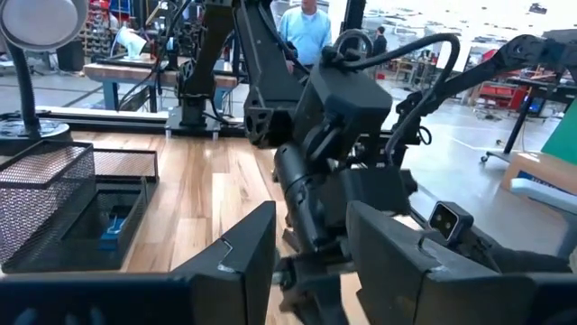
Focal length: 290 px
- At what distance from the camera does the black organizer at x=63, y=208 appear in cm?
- 31.1 cm
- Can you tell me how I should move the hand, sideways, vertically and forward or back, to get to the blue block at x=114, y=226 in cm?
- Left 23.1 cm, down 13.9 cm and forward 21.6 cm
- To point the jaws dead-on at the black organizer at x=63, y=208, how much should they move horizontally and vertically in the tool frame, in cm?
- Left 25.5 cm and down 9.4 cm
